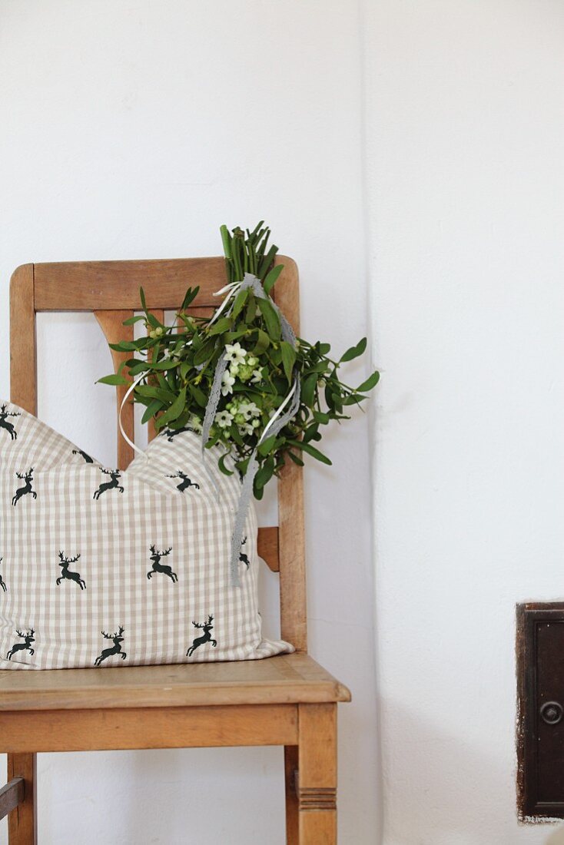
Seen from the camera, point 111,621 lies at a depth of 140.8 cm.
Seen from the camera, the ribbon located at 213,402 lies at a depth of 147.3 cm.
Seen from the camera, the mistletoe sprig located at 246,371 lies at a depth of 147.0 cm.
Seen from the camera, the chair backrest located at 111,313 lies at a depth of 160.0 cm.
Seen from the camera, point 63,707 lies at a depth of 126.0 cm.
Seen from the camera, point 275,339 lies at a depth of 148.3 cm.
